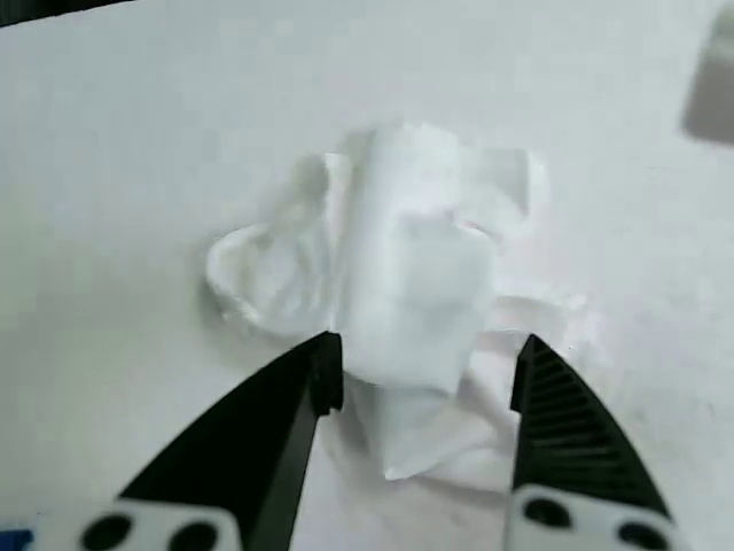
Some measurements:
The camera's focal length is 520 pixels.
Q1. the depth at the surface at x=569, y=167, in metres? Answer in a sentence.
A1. The distance between the lens and the surface at x=569, y=167 is 0.315 metres.

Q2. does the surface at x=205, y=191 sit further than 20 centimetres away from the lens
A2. yes

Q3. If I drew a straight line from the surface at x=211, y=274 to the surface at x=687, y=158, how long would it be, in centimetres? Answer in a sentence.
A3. The estimated distance from the surface at x=687, y=158 to the surface at x=211, y=274 is 29.5 centimetres.

